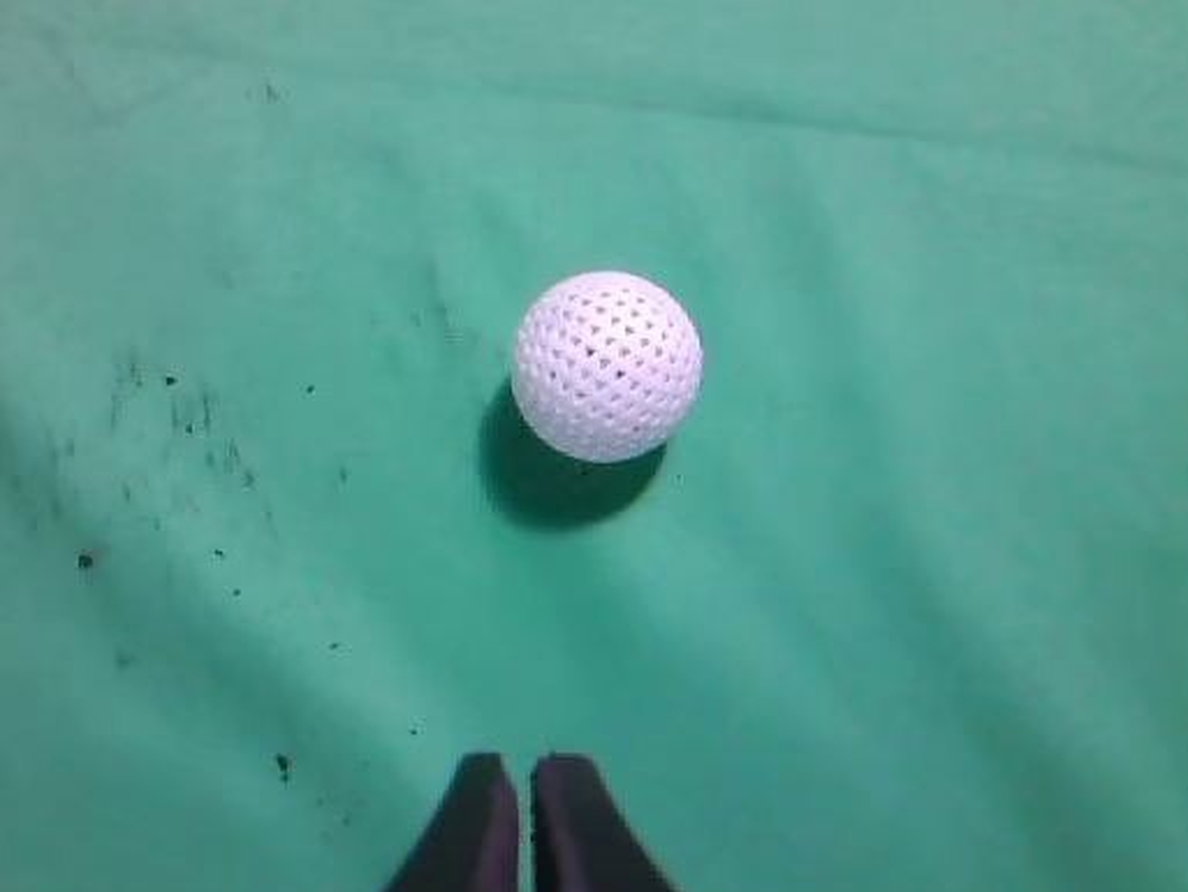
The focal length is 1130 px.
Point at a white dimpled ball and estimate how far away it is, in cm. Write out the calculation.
Location: (607, 353)
Opposite edges: (563, 452), (648, 282)
Size in pixels = √((648 - 563)² + (452 - 282)²) = 190 px
True size ≈ 3.9 cm
Distance from the camera = focal length × true size / size in pixels = 1130 × 3.9 / 190 = 23.2 cm
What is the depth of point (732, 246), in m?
0.266
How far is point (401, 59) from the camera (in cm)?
28.1
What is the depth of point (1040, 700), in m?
0.245
